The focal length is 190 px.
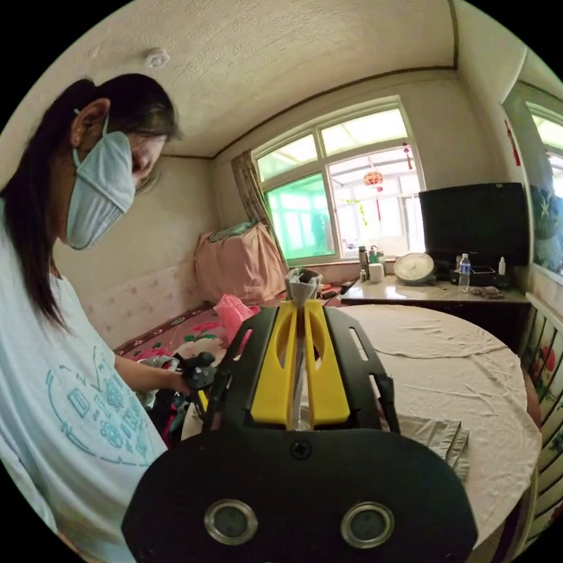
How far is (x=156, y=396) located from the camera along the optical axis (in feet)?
1.73

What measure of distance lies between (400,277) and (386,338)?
0.70 metres

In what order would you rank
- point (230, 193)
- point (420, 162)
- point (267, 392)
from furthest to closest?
point (230, 193), point (420, 162), point (267, 392)

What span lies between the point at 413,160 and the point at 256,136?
168.8cm

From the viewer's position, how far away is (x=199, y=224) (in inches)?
94.86

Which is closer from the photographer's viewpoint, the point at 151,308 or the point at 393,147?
the point at 393,147

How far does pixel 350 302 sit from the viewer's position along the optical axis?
3.756 ft

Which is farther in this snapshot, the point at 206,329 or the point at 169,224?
the point at 169,224

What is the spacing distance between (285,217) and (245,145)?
3.454 feet

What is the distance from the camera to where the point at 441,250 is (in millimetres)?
1082

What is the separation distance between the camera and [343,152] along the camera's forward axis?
5.086ft

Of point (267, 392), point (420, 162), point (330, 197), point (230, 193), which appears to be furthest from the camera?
point (230, 193)

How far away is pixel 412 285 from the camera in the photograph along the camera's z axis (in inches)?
43.85

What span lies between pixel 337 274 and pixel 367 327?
3.377ft

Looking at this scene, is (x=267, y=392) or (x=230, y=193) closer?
(x=267, y=392)

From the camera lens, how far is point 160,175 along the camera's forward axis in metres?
1.96

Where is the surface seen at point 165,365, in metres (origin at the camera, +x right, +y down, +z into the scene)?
(-0.493, 0.336, 0.673)

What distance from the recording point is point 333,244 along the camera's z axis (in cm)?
190.7

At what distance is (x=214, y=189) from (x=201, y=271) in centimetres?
123.2

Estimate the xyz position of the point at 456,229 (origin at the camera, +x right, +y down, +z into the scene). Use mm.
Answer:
(1170, -394, 944)

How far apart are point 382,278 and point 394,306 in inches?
17.83

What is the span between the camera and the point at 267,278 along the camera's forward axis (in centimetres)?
193.7

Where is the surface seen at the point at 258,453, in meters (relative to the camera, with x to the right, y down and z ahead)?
(-0.007, 0.046, 0.039)
